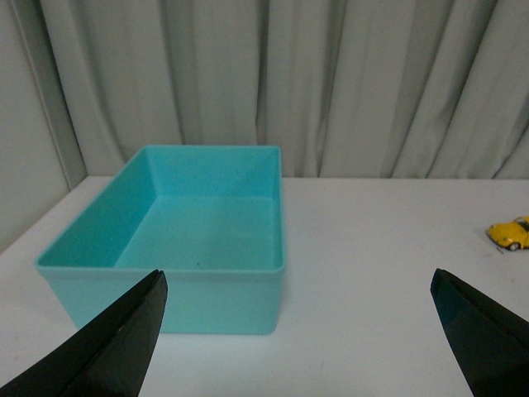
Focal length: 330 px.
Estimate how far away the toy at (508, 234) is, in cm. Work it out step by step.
Physical size ≈ 4.5 cm
Edge pixels: (507, 222), (510, 250)
Size in the image = √((510 - 507)² + (250 - 222)²) = 28 px
Distance from the camera = focal length × physical size / size in the image = 330 × 4.5 / 28 = 53.0 cm
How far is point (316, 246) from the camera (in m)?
0.519
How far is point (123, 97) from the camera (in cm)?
58.3
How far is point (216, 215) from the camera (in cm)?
57.8
